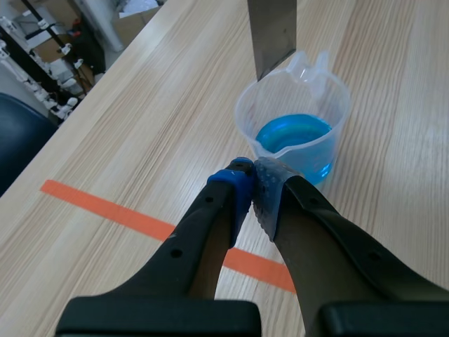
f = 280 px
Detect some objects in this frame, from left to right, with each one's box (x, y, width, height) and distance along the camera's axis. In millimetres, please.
dark blue chair: [0, 93, 58, 104], 506 mm
cardboard box: [27, 26, 45, 36], 1788 mm
orange tape strip: [41, 180, 254, 113], 243 mm
cardboard box: [112, 7, 49, 40], 2019 mm
clear plastic measuring cup: [235, 51, 115, 133], 283 mm
metal blade: [248, 0, 49, 81], 174 mm

